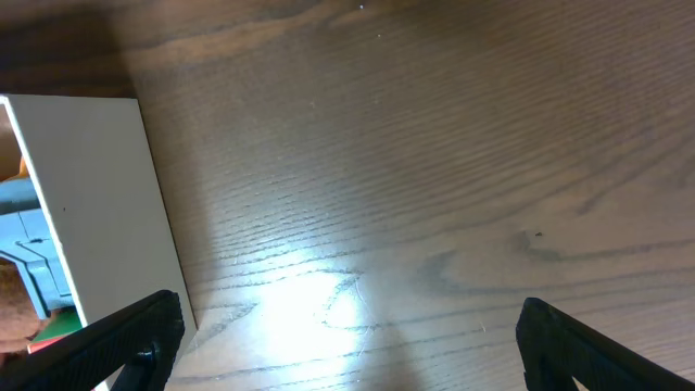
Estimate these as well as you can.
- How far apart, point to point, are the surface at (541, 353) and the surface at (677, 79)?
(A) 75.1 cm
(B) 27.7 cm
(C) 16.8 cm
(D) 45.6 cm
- (B)
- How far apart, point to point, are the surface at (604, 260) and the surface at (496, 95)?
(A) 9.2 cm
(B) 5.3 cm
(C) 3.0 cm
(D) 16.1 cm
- (D)
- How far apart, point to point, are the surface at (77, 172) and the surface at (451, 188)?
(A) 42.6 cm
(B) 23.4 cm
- (B)
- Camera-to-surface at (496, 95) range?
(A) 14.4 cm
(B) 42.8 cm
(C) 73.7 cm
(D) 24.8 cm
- (D)
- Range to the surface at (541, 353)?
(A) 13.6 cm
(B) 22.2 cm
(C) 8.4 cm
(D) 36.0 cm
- (C)
